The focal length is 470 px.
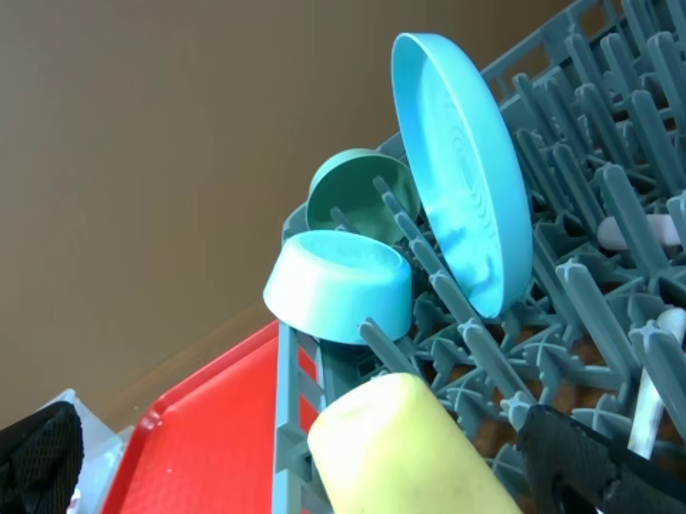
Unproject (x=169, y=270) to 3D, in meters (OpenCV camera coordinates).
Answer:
(-0.250, 0.020, 0.646)

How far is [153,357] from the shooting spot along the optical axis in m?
0.712

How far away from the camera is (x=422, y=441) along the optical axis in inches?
7.17

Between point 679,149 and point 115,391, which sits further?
point 115,391

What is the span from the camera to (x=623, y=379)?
249mm

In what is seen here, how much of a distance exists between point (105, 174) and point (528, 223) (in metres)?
0.538

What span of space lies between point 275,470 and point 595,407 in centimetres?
17.4

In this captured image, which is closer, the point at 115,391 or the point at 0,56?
the point at 0,56

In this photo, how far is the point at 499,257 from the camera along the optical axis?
24.3 cm

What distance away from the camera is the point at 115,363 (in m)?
0.714

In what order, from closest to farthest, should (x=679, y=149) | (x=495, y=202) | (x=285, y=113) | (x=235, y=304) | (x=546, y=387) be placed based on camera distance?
(x=495, y=202) → (x=546, y=387) → (x=679, y=149) → (x=285, y=113) → (x=235, y=304)

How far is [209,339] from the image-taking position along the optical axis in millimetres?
678

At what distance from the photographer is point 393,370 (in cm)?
29.8

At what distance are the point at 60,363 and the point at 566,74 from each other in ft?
2.581

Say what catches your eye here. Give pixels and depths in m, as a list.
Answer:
- yellow cup (399,443): 0.181 m

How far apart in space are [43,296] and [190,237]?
251mm

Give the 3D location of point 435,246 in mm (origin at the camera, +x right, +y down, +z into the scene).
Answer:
(78, -9, 411)

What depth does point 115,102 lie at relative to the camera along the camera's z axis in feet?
1.775
